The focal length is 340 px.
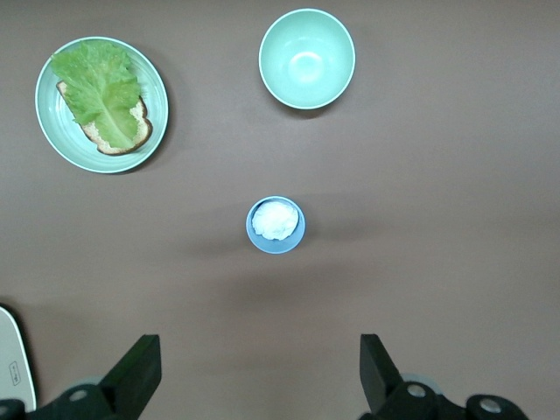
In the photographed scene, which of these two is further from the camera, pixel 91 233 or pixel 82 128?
pixel 91 233

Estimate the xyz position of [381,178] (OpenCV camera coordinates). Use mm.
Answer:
(158, -57, 544)

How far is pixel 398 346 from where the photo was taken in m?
0.586

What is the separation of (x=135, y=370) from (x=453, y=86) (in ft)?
1.875

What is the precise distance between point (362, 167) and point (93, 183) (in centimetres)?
43.5

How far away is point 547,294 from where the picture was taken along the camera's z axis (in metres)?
0.573

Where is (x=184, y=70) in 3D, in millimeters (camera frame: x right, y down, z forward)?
(-152, -221, 519)

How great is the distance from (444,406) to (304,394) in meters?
0.564

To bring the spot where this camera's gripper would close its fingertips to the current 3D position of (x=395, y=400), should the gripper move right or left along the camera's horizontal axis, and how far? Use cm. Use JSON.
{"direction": "right", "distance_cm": 4.4}

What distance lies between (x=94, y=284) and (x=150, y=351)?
51.0 centimetres

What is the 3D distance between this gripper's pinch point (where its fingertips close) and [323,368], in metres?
0.484

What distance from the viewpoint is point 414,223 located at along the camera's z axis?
55.5 centimetres

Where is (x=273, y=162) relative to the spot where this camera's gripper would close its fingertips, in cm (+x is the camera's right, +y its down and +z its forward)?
(-0.4, -14.4, 37.6)

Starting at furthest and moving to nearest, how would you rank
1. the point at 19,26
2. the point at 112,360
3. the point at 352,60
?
the point at 112,360
the point at 19,26
the point at 352,60

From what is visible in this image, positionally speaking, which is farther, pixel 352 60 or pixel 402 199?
pixel 402 199

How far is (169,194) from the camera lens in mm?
548

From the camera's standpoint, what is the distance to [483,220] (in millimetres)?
554

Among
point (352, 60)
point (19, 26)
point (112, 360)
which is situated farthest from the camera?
point (112, 360)

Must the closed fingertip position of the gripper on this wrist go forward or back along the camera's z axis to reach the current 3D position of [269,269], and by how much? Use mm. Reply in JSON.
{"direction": "forward", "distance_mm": 402}

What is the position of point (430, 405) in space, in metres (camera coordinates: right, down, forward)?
(0.043, 0.056, 0.098)

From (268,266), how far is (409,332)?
27.1 centimetres

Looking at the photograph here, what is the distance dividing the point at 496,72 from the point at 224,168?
1.473 ft

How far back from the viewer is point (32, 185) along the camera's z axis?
1.787 feet

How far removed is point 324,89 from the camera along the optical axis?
0.511 meters

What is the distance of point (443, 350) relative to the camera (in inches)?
23.13

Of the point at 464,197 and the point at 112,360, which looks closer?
the point at 464,197

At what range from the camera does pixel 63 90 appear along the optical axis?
0.510 metres
